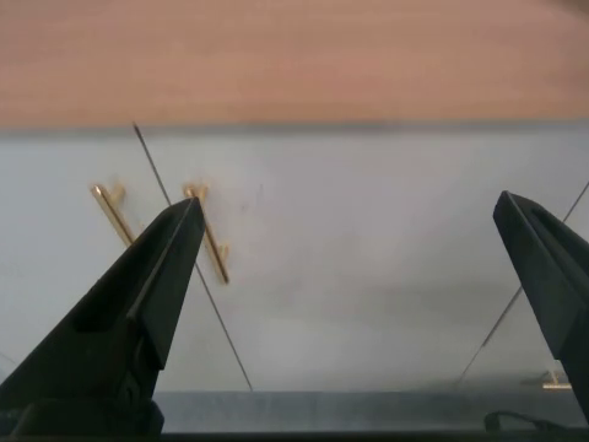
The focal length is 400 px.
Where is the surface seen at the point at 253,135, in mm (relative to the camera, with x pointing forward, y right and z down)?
(331, -32, -70)

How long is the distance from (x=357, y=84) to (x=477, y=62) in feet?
0.352

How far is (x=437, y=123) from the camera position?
0.311 metres

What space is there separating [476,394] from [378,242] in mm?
688

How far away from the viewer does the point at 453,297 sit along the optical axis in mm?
531

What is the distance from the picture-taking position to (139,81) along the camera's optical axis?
0.312 meters

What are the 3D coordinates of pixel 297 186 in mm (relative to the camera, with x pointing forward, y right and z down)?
(376, 4, -33)

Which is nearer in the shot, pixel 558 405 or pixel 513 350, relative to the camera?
pixel 513 350

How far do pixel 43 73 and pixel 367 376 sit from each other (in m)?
0.733

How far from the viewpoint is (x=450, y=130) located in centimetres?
31.6

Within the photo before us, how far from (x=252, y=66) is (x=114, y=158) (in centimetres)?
14.7

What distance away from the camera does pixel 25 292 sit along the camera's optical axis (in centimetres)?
56.7

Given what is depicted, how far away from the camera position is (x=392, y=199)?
0.383 m

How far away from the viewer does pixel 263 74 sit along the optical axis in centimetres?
31.0

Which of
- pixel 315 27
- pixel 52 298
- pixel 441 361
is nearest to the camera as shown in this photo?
pixel 315 27

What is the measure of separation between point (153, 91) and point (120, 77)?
3.8 centimetres

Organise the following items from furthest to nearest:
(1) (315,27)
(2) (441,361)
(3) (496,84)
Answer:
(2) (441,361), (1) (315,27), (3) (496,84)

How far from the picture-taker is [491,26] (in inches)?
14.27

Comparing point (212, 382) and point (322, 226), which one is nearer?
point (322, 226)

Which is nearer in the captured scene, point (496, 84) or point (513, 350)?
point (496, 84)

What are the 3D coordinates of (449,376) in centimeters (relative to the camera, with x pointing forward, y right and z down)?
(78.6, 32.0, 31.8)

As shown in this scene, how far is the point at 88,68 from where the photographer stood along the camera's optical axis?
33.1 centimetres

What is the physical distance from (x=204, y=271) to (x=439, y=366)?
50.8 centimetres
